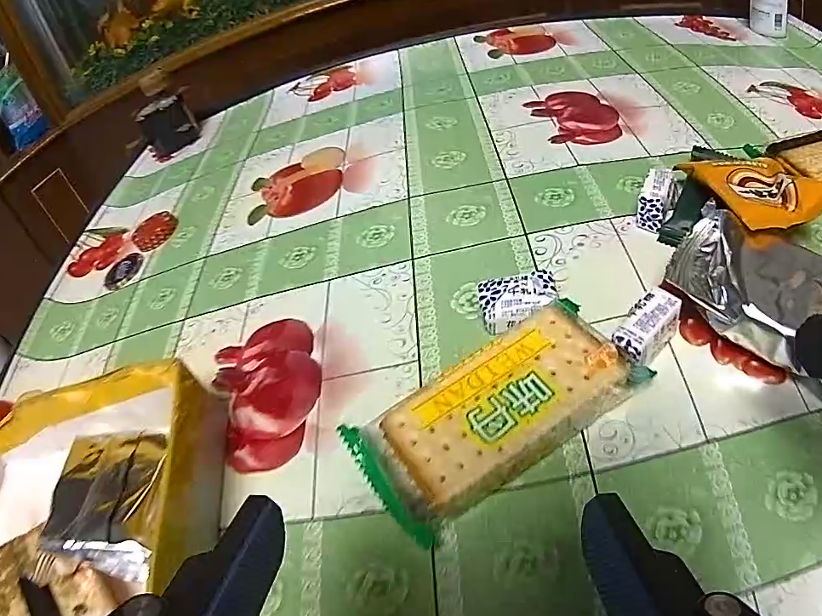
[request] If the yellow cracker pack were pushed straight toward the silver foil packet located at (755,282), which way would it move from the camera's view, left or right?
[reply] right
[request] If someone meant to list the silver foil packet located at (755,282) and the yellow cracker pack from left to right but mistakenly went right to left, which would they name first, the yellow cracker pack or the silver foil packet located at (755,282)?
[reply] the silver foil packet
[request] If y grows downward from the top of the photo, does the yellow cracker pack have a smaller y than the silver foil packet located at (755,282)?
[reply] no
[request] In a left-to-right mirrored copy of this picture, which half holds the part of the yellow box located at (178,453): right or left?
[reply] right
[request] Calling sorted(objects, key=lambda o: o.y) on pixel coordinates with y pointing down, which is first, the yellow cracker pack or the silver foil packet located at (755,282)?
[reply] the silver foil packet
